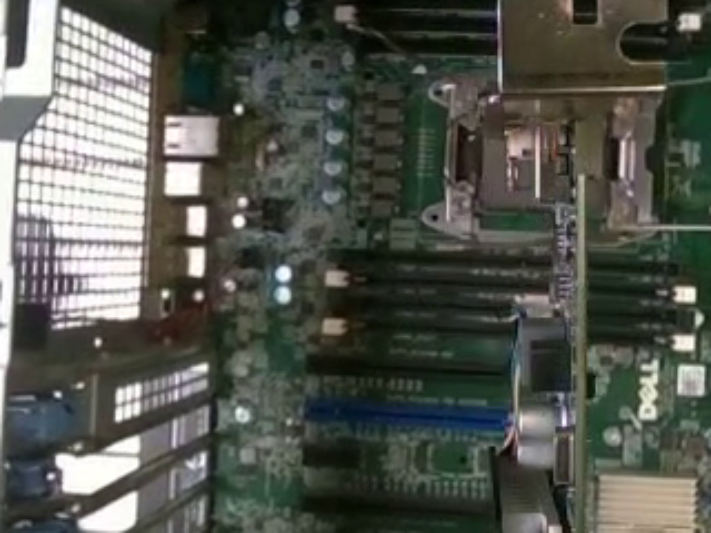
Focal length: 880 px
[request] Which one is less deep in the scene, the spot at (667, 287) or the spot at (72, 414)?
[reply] The spot at (72, 414).
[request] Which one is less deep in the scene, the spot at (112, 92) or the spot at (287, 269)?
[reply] The spot at (112, 92).
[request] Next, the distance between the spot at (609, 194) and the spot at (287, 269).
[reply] 14.6 centimetres.
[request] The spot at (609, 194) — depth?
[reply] 37.0 centimetres.
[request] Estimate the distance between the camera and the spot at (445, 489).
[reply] 38.7 centimetres.
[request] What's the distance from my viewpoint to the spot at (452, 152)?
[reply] 38.3 centimetres.
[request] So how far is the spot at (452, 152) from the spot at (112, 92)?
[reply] 14.1 centimetres.
